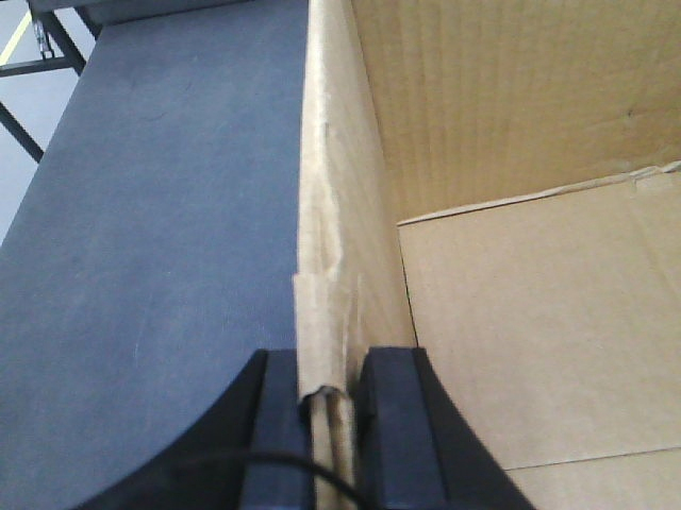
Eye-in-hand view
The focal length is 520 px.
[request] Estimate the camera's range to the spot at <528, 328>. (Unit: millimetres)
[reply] 296 mm
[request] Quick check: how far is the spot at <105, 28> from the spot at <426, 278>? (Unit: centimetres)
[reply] 93.2 cm
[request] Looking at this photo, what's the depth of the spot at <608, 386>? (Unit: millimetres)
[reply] 274 mm
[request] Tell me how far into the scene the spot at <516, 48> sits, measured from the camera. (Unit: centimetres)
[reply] 24.3 cm
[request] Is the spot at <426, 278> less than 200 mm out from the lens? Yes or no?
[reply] No
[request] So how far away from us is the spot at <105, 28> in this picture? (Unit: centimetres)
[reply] 100.2 cm
